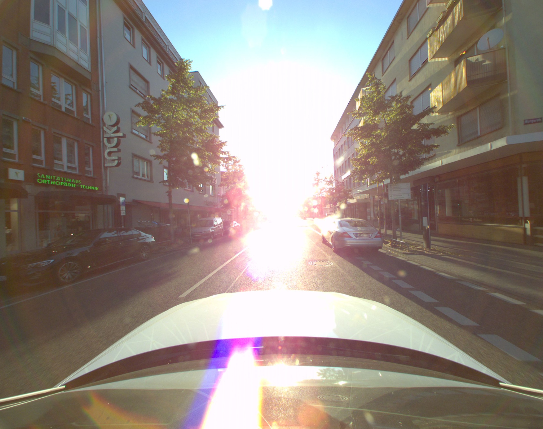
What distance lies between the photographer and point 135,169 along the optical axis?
575 inches

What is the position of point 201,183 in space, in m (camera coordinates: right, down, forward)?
(-4.09, -1.64, 11.28)

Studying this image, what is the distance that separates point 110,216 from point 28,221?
3.77 meters

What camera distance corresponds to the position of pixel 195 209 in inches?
740

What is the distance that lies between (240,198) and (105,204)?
1720 cm

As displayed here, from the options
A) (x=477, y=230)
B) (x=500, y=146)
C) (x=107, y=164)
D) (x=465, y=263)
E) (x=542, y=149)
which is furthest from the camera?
(x=107, y=164)

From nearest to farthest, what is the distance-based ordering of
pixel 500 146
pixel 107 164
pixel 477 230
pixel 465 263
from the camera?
pixel 465 263, pixel 500 146, pixel 477 230, pixel 107 164

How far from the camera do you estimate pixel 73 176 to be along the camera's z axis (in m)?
10.1

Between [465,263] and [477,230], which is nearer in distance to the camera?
[465,263]

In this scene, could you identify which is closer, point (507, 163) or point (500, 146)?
point (500, 146)

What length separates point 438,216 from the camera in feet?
42.0

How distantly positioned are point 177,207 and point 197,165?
221 inches

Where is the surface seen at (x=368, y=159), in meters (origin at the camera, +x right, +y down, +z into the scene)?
(4.17, -2.36, 9.08)

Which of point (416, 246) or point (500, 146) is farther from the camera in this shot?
point (416, 246)

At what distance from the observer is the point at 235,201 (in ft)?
93.2

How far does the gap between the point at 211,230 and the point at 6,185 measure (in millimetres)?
9825

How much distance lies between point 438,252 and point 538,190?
30.5 feet

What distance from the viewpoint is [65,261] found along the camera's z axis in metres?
5.43

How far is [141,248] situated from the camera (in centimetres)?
821

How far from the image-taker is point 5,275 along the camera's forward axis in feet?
15.6

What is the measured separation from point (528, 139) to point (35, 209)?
18.5m

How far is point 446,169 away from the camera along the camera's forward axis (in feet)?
36.7

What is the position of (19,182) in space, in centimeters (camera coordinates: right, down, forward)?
(-1004, -120, 798)
